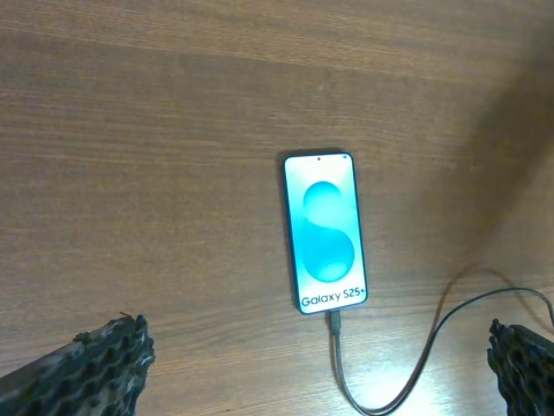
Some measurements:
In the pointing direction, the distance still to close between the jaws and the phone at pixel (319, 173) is 0.29 m.
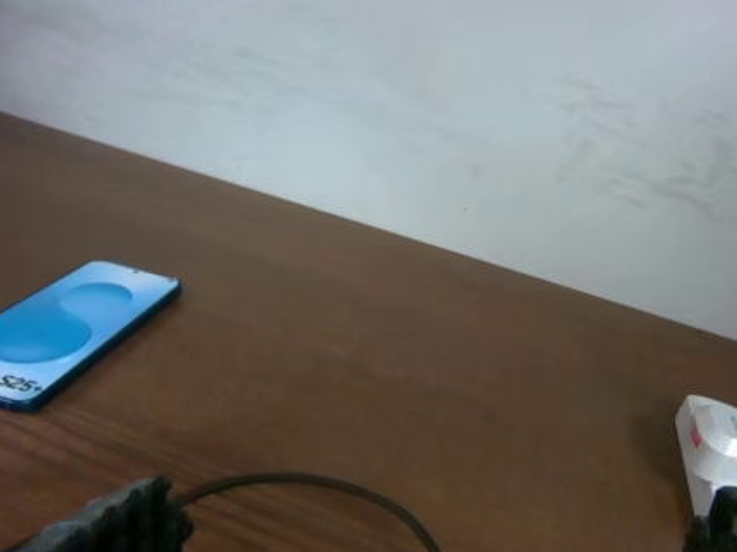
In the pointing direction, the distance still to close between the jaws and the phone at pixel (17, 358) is 0.21 m.
